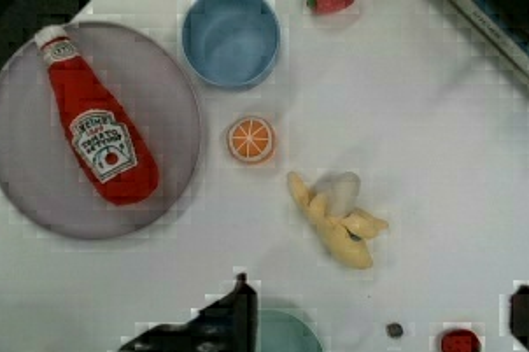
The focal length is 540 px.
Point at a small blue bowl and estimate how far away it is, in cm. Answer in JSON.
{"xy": [230, 41], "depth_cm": 60.1}
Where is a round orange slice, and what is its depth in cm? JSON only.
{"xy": [251, 139], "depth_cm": 59.7}
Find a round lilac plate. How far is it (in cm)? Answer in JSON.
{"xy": [28, 202], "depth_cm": 58.6}
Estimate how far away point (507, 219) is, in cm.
62.9
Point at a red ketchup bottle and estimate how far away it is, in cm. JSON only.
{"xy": [100, 132], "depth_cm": 52.9}
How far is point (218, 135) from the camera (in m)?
0.61
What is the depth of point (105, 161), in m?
0.53
